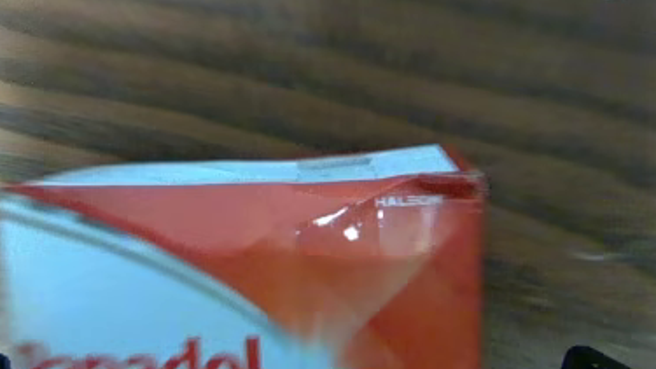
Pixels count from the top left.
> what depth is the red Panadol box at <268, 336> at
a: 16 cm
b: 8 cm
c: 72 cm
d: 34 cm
b
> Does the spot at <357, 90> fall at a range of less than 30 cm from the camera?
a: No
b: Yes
b
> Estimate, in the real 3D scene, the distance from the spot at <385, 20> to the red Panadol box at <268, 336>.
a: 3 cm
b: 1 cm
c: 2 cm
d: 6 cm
d
